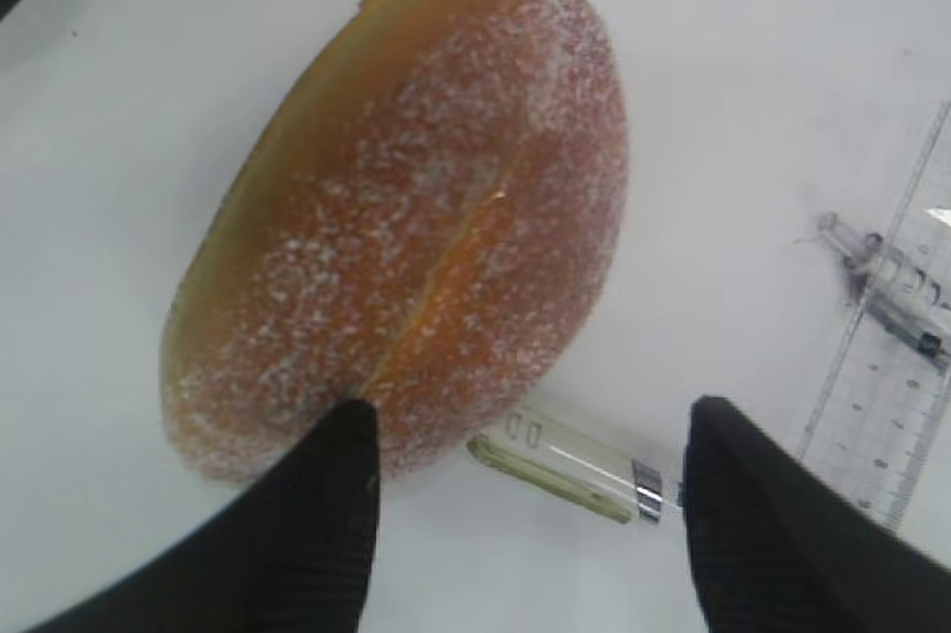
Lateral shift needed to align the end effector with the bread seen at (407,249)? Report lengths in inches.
Left 0.7 inches

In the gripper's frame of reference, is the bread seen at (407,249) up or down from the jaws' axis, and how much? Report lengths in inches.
Up 1.2 inches

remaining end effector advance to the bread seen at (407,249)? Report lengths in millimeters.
About 9 millimeters

